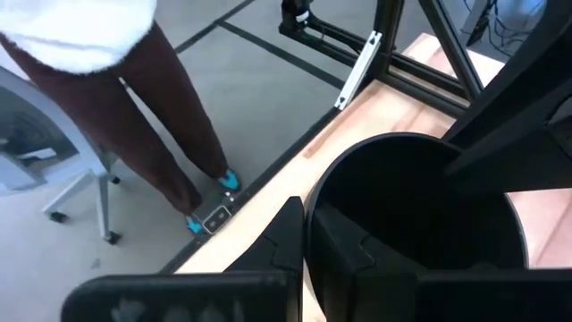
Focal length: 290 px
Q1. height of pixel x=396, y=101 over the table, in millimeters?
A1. It's 0 millimeters up.

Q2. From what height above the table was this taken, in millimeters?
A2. The camera is at 449 millimeters.

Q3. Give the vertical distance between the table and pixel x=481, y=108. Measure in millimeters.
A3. Its height is 362 millimeters.

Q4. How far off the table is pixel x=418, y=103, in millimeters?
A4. Its height is 0 millimeters.

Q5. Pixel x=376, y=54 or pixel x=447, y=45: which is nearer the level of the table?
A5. It's pixel x=376, y=54.

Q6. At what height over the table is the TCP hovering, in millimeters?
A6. The tips are 346 millimeters up.

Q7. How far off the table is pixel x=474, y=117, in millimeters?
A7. It's 359 millimeters up.

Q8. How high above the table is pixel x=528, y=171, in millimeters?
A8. It's 363 millimeters up.

